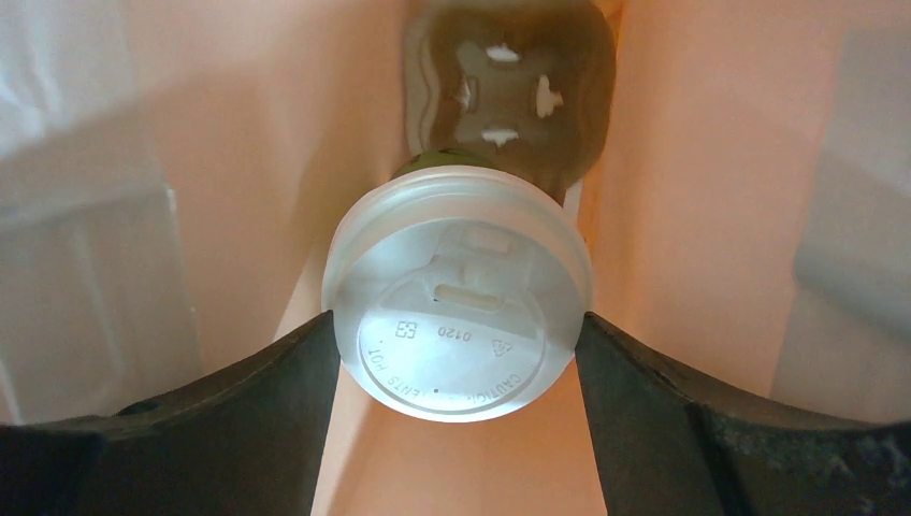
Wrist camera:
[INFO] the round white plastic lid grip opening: 7 centimeters
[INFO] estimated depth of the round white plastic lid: 13 centimeters
